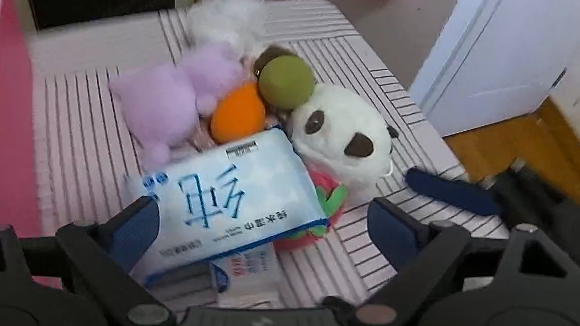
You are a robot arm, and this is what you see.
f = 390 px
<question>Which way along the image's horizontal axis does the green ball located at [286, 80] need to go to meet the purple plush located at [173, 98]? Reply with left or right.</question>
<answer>left</answer>
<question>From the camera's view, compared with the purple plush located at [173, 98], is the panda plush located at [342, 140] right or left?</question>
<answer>right</answer>
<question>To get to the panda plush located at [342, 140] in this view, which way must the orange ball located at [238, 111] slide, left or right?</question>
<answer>right</answer>
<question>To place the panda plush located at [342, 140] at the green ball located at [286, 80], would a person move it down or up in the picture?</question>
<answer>up</answer>
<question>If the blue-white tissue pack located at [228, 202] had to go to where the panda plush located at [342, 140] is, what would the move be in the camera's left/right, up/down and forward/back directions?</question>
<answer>right 78 millimeters / up 40 millimeters / forward 15 millimeters</answer>
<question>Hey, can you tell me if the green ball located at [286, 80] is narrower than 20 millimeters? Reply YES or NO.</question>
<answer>NO</answer>
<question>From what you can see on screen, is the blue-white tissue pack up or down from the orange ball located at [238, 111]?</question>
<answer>down</answer>
